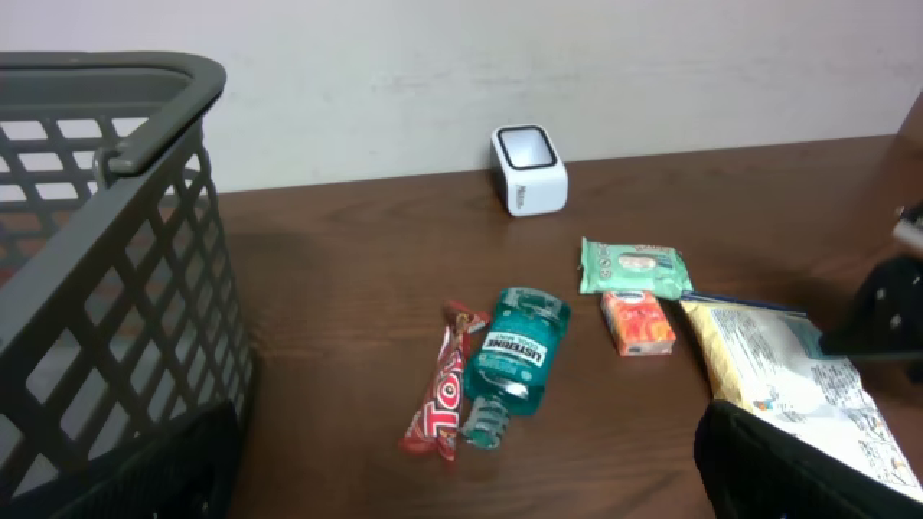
the depth move for the grey basket at (x=126, y=352) to reach the red wrapper at (x=427, y=437), relative to the camera, is farther
With the grey basket at (x=126, y=352) as reference, camera depth of the teal bottle at (x=508, y=369): farther.
from the camera's view, the grey basket at (x=126, y=352) is, relative to the red wrapper at (x=427, y=437), on the left.
To place the teal bottle at (x=508, y=369) at the grey basket at (x=126, y=352), the robot would have to move it horizontally to the left in the image.
The red wrapper at (x=427, y=437) is the target; the vertical direction the grey basket at (x=126, y=352) needs to travel in the image is down.
